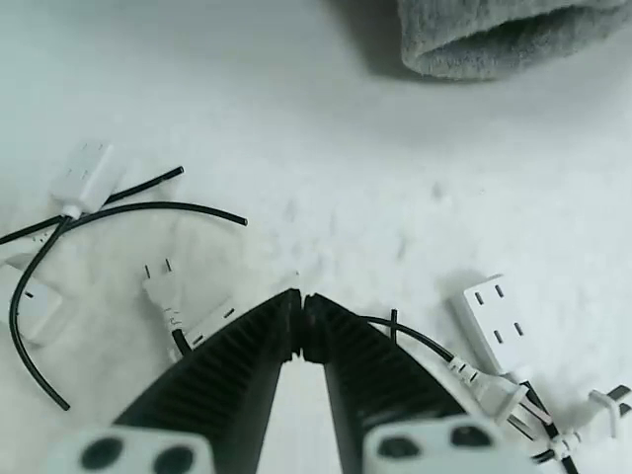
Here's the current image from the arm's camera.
point column 345, row 132 distance from viewpoint:
0.310 m
farther target (point column 394, row 259, point column 402, row 432):
point column 394, row 259
camera range to point column 285, row 231:
0.284 m
point column 41, row 344 observed depth:
0.260 m
straight-line distance point column 394, row 259 to point column 285, row 231:
0.071 m
point column 549, row 164 depth (from camera):
0.295 m
